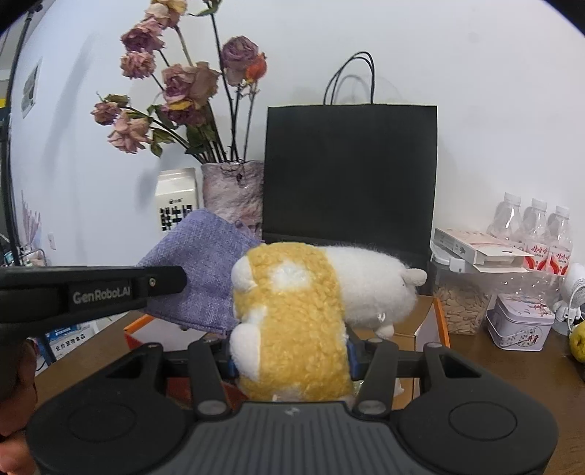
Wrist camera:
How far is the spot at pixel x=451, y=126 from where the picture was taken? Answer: 35.5 centimeters.
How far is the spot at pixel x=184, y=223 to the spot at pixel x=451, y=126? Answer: 42.9 centimeters.
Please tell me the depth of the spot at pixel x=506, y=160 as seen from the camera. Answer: 33.3 centimeters.
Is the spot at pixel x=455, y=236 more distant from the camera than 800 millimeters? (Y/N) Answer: N.
